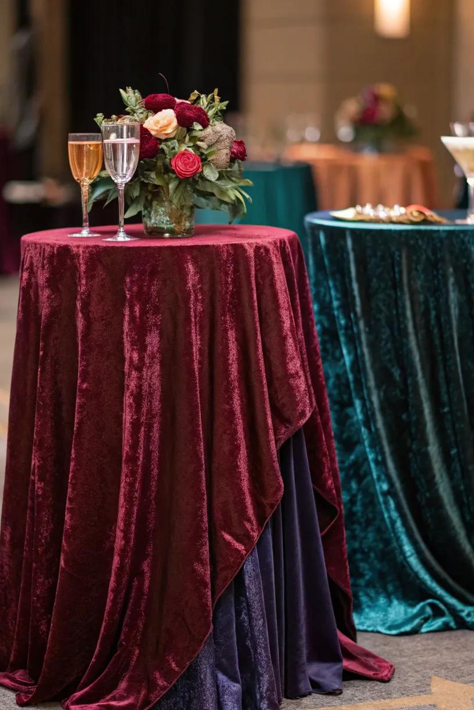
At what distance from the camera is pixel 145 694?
3.63 meters

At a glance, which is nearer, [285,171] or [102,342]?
[102,342]

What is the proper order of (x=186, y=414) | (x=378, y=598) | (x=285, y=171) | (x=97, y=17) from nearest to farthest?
(x=186, y=414) → (x=378, y=598) → (x=285, y=171) → (x=97, y=17)

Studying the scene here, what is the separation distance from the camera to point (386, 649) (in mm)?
4250

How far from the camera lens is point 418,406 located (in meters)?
4.46

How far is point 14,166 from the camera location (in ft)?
54.1

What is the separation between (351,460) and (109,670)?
1123mm

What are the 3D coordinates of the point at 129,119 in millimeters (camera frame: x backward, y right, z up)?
(-3759, -205, 451)

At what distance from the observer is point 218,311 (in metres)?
3.53

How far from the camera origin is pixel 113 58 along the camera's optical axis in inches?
673

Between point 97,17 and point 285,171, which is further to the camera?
point 97,17

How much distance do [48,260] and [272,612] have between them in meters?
0.78

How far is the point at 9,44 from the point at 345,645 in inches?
689

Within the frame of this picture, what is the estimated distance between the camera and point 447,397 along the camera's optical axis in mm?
4506

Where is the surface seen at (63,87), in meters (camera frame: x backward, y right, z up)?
(-18.72, -1.65, 2.54)

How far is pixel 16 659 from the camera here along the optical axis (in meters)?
3.90

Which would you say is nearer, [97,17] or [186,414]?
[186,414]

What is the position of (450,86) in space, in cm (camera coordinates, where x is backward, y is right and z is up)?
(-1372, 149, 187)

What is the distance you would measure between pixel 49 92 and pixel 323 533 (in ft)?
49.6

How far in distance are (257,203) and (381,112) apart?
1.91 metres

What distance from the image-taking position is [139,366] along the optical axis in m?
3.52

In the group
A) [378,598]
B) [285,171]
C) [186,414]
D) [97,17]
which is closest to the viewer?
[186,414]

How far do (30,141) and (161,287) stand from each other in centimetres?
1521
